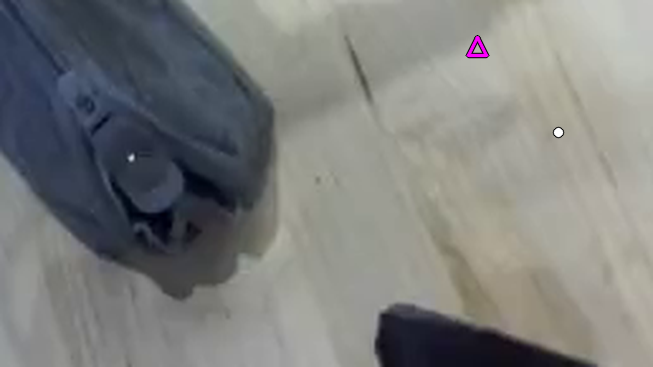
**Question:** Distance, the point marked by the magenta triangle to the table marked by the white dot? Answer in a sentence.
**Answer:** As the crow flies, the point marked by the magenta triangle to the table marked by the white dot is 4.4 cm.

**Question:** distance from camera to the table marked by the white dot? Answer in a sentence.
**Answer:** Along the camera's viewing axis, the table marked by the white dot is 34.2 cm out.

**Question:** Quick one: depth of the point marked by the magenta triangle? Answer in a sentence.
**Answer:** The point marked by the magenta triangle has a depth from the camera of 35.8 cm.

